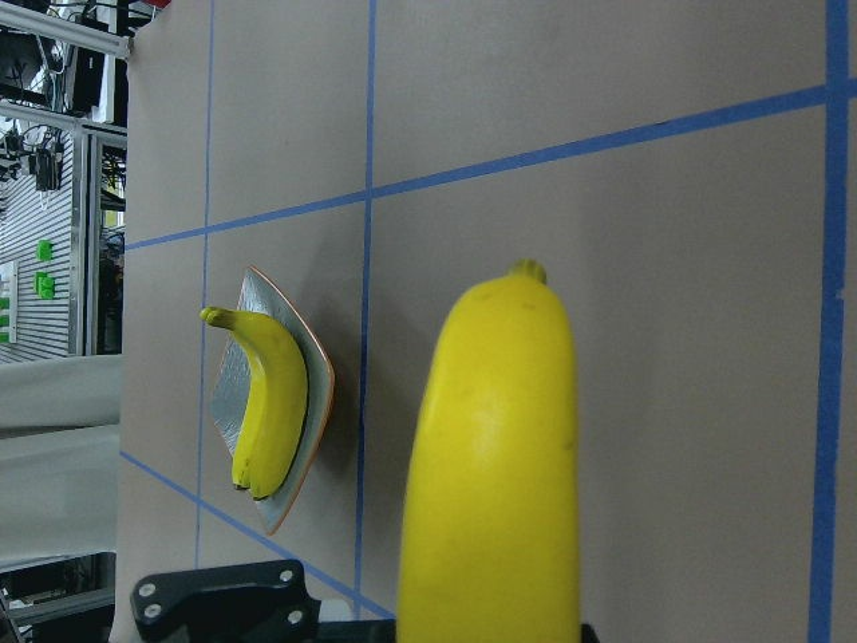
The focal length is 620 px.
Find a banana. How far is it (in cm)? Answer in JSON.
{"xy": [489, 575], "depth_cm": 11.8}
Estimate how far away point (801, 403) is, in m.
0.321
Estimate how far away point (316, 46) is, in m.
0.687
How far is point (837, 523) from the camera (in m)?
0.308
